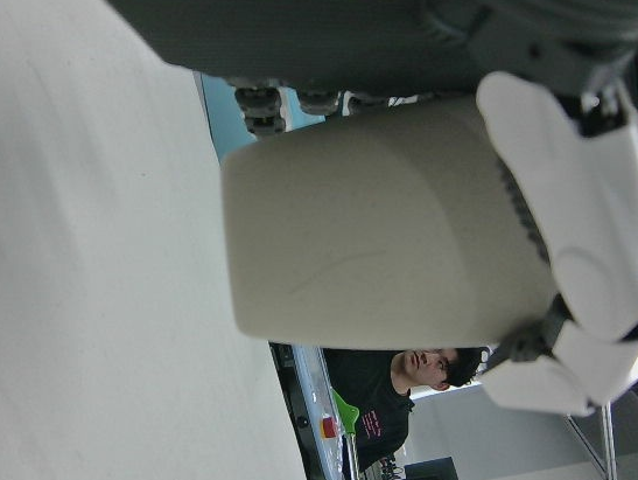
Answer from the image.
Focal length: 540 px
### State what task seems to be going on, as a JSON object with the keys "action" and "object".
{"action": "grasping or holding", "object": "beige cup-like object"}

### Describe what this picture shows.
A robotic hand with white and black parts holds a smooth beige cup-like object close to the camera beside a pale surface, with a dark-haired person in a black shirt appearing sideways in the background.

### Give me the depth of pixel column 479, row 150. Use cm. Leave out the unit.
11.2

### Which is farther away in this picture, the person near column 387, row 395 or the beige paper cup near column 370, row 228?
person

### how far is it the beige paper cup near column 370, row 228 to the person near column 387, row 395
Use cm. Leave out the unit.
186.7

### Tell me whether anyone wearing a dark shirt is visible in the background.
Yes, one person is.

